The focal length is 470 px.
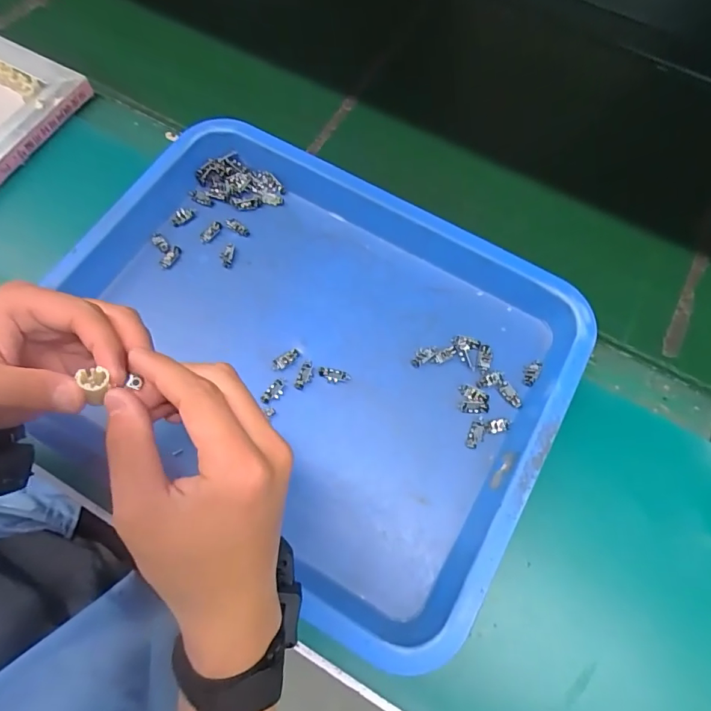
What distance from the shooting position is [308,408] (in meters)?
0.402

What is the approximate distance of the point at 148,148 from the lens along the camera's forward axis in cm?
52.8

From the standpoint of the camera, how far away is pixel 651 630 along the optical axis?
366 millimetres

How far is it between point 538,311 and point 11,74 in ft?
2.015

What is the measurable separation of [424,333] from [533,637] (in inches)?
10.13

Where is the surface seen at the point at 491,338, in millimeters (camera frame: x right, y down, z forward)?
(127, -15, 437)

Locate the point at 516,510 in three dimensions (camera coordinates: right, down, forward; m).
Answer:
(0.120, 0.116, 0.349)

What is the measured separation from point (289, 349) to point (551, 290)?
23.9 cm

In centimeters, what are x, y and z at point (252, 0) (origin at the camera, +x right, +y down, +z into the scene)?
(-17.9, -62.1, 82.0)

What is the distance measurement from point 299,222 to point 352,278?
3.34 inches

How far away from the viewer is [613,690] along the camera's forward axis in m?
0.348

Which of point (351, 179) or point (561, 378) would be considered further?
point (351, 179)

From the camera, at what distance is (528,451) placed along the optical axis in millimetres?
365

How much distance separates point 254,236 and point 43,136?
0.259m

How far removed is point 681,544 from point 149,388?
0.422m

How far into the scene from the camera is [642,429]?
413mm

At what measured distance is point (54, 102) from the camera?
50.2cm

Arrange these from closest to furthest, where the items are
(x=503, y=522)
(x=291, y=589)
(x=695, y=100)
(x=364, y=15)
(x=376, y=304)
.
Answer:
(x=291, y=589), (x=503, y=522), (x=376, y=304), (x=695, y=100), (x=364, y=15)

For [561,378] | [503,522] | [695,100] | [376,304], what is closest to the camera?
[503,522]

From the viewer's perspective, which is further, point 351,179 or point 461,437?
point 351,179

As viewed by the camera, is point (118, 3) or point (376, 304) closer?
point (376, 304)

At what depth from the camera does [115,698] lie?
317 millimetres

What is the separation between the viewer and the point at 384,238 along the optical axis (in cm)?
47.0
